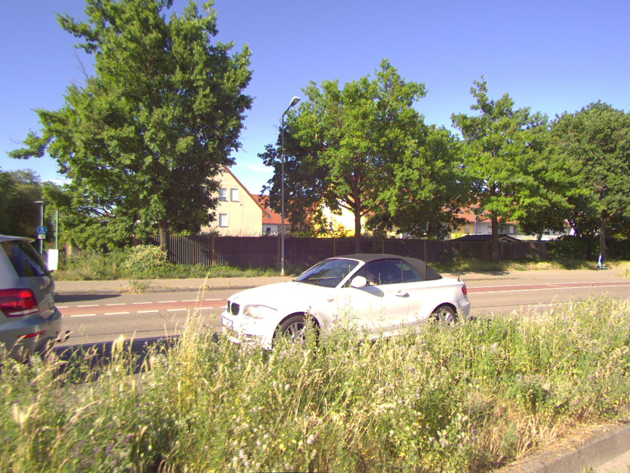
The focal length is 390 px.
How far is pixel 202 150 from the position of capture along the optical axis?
16.1 metres

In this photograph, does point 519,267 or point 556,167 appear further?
point 519,267

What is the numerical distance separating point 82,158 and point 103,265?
15.9 feet

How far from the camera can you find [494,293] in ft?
46.2

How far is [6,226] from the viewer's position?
129 feet

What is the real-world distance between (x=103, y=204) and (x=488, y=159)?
24518 millimetres

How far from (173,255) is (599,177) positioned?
108ft

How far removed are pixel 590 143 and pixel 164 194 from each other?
107 feet

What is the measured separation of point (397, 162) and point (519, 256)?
19.4 metres

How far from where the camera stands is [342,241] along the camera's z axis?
25661mm

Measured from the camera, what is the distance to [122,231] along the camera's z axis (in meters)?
18.9

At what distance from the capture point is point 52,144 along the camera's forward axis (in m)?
14.9

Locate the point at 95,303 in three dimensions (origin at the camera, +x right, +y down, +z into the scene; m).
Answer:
(-6.18, 1.80, 10.55)

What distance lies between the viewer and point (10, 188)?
1592 inches

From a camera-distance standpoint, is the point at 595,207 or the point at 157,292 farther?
the point at 595,207

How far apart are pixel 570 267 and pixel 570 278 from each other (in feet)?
29.8

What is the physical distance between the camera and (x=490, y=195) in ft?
85.8

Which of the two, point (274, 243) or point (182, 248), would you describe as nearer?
point (182, 248)

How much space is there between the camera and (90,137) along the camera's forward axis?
14.7m

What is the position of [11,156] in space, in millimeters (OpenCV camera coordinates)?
(-13649, -3458, 16682)

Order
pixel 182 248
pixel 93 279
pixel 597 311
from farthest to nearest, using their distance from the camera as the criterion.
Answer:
pixel 182 248 > pixel 93 279 > pixel 597 311

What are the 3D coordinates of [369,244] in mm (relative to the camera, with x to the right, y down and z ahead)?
(3653, 541, 26698)

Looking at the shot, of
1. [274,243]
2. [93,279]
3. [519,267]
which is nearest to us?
[93,279]
